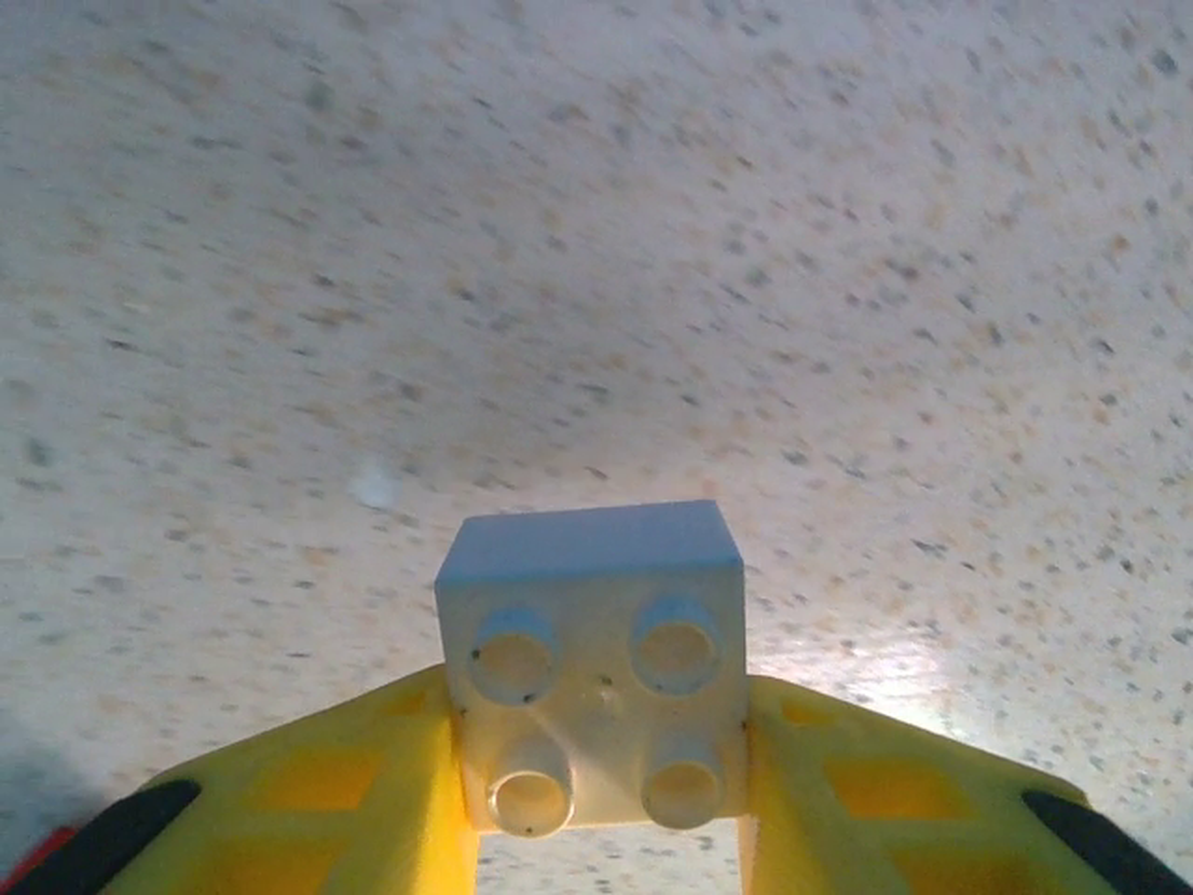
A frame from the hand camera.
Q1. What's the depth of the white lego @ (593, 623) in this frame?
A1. about 3 in

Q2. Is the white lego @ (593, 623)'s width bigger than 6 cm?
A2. no

